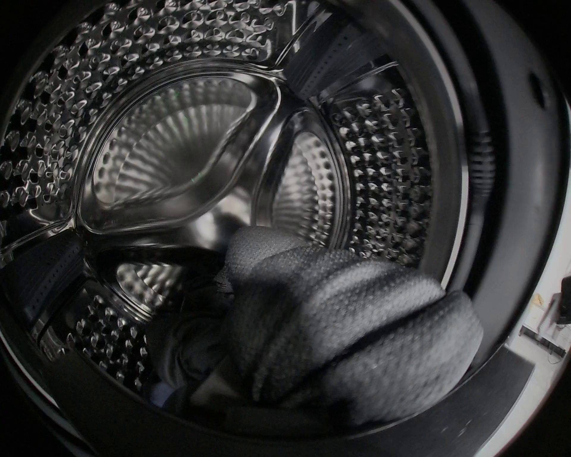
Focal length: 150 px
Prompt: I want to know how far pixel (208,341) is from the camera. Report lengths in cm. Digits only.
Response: 11.5

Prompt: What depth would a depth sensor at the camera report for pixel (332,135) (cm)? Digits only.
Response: 27.5

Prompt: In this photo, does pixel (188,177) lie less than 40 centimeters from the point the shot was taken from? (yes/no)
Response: yes

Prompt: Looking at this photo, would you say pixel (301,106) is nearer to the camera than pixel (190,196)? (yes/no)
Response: no

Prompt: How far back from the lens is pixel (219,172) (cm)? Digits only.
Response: 18.6

